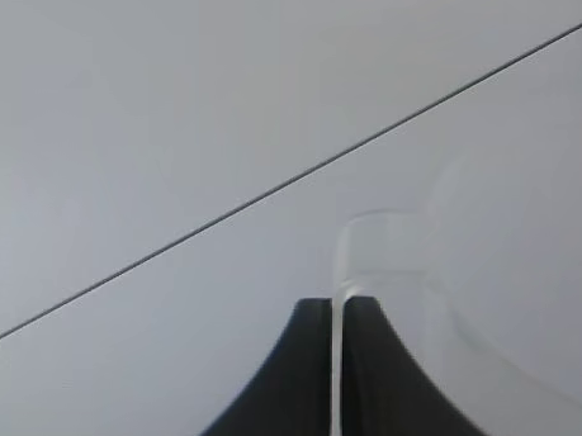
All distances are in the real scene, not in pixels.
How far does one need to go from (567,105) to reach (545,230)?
88 mm

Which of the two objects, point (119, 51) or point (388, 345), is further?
point (119, 51)

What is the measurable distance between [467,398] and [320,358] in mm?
336

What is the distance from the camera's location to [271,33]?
1.613 ft

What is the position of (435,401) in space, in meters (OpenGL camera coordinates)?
(0.019, -0.024, -0.086)

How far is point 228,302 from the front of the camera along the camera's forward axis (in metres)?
0.450

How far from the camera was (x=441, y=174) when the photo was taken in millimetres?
442

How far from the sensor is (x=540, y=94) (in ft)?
1.441

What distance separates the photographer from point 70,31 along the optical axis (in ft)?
1.722

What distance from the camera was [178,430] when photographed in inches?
17.31

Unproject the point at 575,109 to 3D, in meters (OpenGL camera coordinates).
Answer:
(0.191, 0.073, -0.431)

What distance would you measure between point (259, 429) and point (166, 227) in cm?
40.0

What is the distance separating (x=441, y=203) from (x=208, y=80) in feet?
0.637

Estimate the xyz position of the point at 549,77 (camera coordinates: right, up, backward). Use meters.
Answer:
(0.178, 0.096, -0.440)

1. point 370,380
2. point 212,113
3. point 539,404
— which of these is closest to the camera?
point 370,380

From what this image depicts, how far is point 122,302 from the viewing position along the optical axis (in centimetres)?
46.6

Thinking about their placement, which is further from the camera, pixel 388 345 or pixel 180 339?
pixel 180 339

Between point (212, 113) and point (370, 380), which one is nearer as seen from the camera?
point (370, 380)

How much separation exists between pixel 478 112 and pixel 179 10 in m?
0.240

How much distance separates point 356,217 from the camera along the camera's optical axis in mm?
446

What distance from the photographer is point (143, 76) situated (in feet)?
1.647

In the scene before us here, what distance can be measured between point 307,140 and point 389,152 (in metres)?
0.059

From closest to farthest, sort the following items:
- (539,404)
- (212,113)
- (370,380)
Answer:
1. (370,380)
2. (539,404)
3. (212,113)
